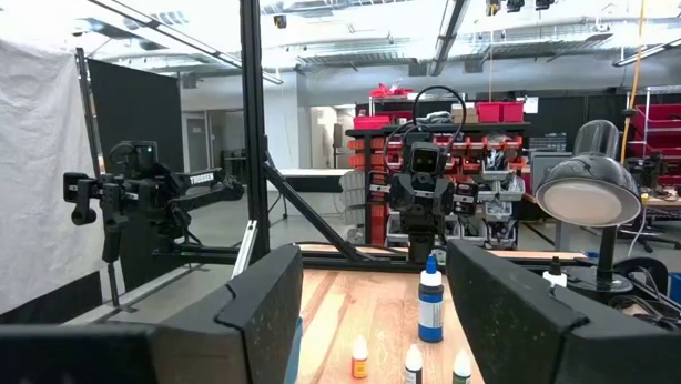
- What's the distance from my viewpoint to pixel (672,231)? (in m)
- 3.40 meters
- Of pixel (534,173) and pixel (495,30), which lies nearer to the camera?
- pixel (534,173)
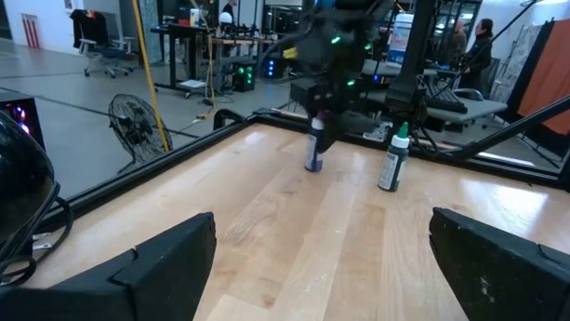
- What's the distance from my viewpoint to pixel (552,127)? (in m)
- 3.30 meters
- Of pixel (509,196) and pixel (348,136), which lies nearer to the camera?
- pixel (509,196)
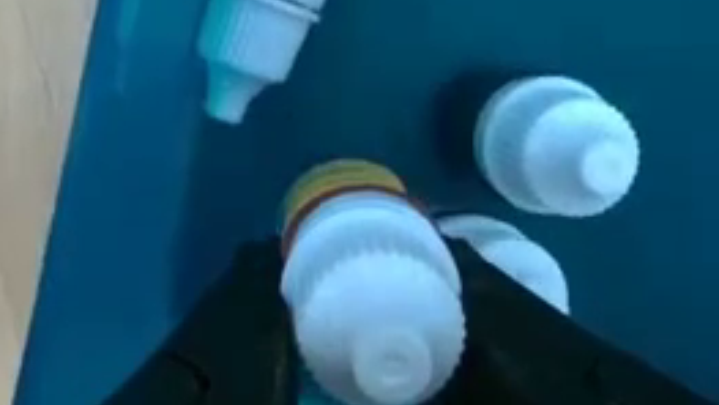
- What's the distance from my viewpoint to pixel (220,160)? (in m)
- 0.14 meters
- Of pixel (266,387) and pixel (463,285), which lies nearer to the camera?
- pixel (266,387)
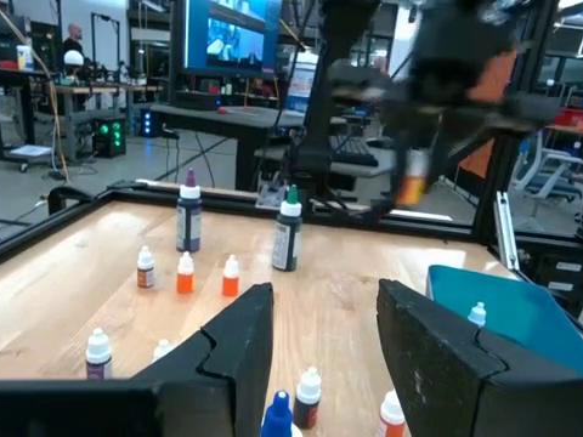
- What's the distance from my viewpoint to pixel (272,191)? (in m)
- 0.88 meters
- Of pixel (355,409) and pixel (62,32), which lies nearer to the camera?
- pixel (355,409)
